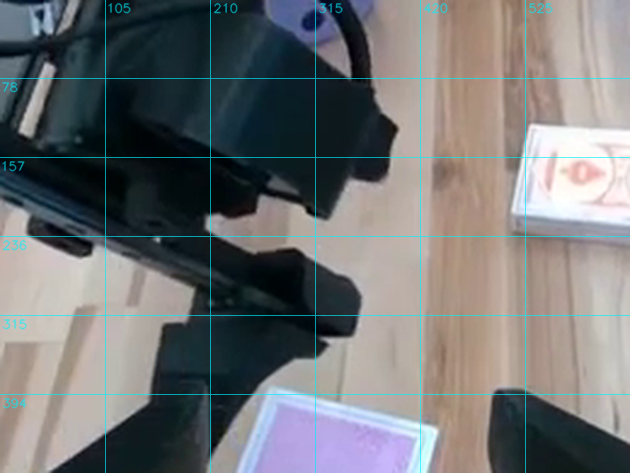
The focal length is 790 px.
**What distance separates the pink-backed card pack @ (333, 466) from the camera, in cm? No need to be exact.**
About 39 centimetres from the camera.

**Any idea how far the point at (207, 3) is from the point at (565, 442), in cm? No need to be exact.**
About 17 centimetres.

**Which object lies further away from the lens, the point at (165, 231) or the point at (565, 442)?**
The point at (165, 231), by depth.

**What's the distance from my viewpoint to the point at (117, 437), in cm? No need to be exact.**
It's about 8 centimetres away.

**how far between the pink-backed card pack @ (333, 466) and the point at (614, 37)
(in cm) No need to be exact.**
Roughly 34 centimetres in a straight line.

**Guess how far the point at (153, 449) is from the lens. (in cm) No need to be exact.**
8 centimetres, roughly.

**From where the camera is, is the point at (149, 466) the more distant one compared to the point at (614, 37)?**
nope

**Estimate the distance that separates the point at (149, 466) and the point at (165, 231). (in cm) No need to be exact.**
Roughly 16 centimetres.

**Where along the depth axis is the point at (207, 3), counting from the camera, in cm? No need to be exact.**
The camera is 22 centimetres from the point at (207, 3).

